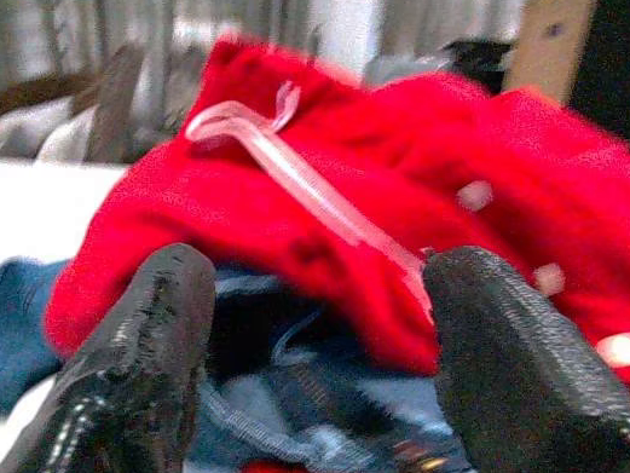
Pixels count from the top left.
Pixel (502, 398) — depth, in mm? 70 millimeters.
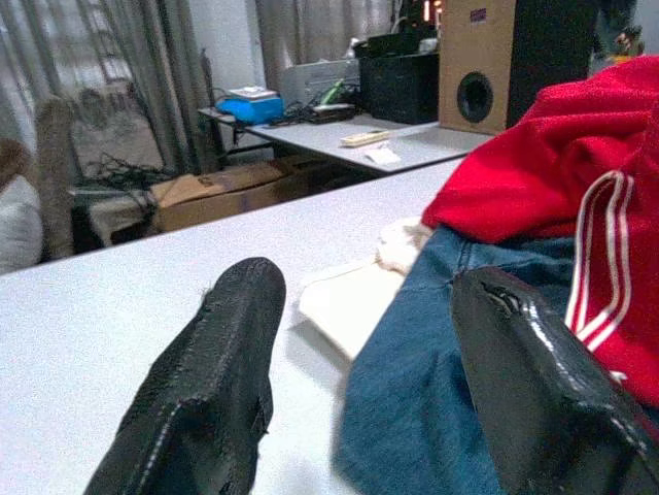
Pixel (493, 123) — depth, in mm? 941 millimeters.
